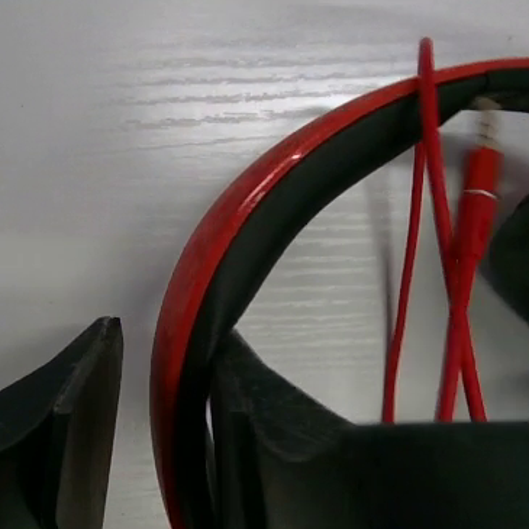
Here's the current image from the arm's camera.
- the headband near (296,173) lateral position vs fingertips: right: 3.2 centimeters
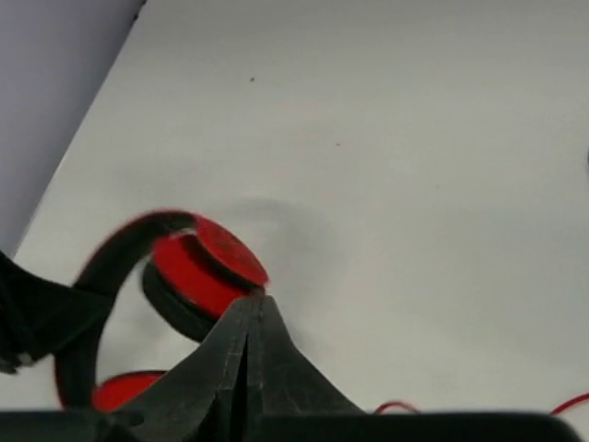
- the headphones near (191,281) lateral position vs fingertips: left: 4.7 centimeters
